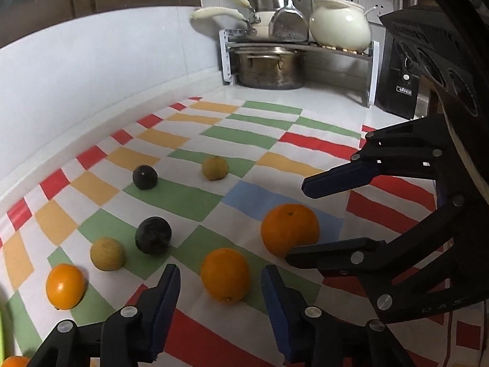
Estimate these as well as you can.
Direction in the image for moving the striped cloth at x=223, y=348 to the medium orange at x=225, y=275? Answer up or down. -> Up
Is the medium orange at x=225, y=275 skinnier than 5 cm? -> Yes
